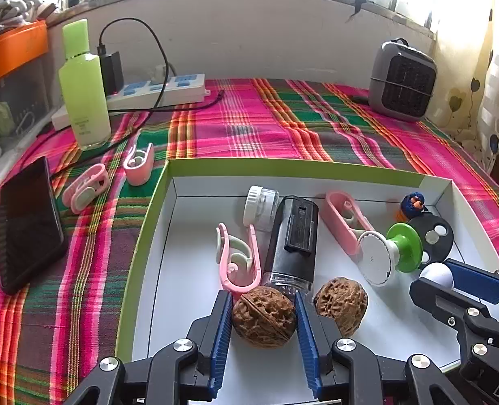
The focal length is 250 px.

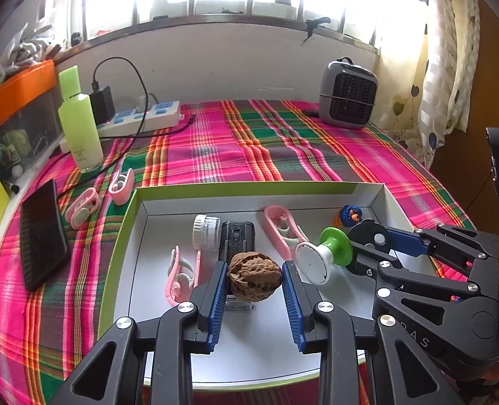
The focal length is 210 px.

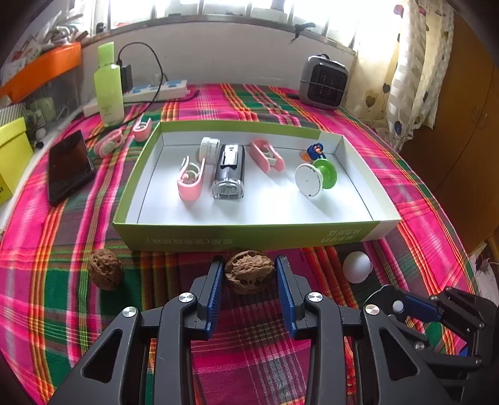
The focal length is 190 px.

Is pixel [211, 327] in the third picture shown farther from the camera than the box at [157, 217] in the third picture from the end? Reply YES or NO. NO
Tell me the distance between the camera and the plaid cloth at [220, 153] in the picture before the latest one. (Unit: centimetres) 26.1 centimetres
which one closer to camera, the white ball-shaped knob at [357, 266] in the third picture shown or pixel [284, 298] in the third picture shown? Pixel [284, 298] in the third picture shown
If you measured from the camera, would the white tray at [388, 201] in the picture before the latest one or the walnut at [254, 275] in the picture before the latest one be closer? The walnut
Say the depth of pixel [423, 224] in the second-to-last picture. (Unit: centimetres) 19.4 centimetres
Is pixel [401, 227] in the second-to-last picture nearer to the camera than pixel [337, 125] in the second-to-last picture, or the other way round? Pixel [401, 227] in the second-to-last picture
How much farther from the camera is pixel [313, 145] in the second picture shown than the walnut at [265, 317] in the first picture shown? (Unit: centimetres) 20.2 centimetres
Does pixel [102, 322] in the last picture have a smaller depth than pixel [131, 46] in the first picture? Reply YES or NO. YES
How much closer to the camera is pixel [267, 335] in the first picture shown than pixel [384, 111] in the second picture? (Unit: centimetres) 44.5 centimetres
